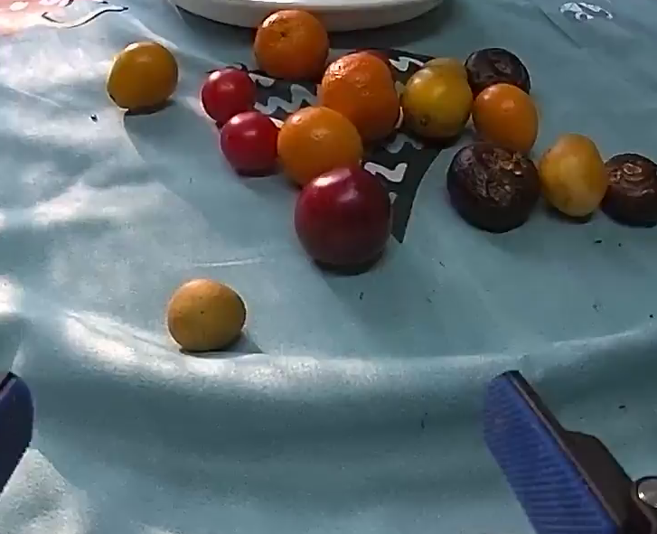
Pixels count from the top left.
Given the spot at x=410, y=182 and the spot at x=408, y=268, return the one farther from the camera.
the spot at x=410, y=182
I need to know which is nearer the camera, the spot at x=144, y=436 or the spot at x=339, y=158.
the spot at x=144, y=436
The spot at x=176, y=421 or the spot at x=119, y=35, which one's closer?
the spot at x=176, y=421
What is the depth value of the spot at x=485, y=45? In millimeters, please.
374mm
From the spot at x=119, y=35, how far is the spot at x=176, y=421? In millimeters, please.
294mm
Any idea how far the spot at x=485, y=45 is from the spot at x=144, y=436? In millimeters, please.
346mm
